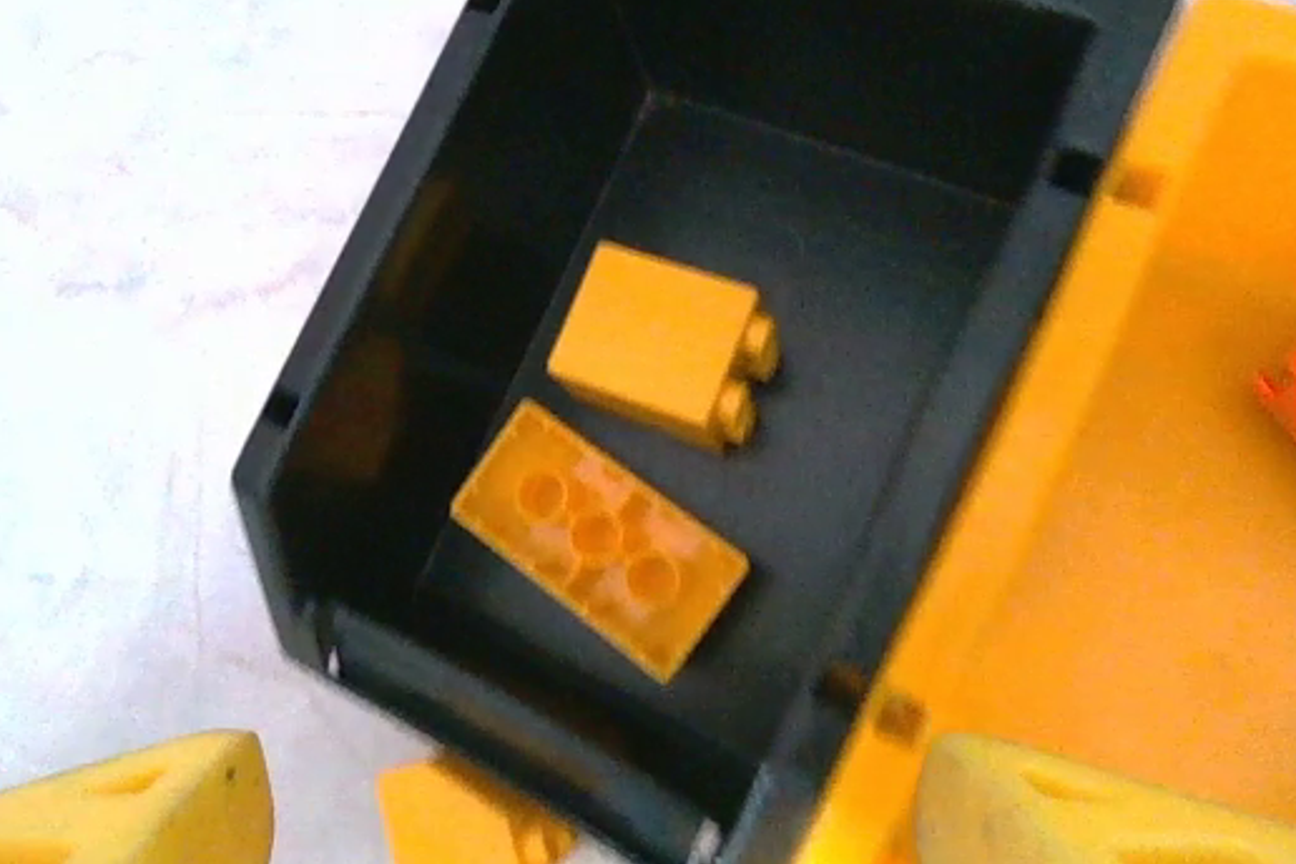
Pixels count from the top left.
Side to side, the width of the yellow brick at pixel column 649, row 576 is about 3.2 centimeters.
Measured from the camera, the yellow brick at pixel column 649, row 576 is 21.9 centimeters away.
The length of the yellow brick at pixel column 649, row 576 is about 6.4 centimeters.
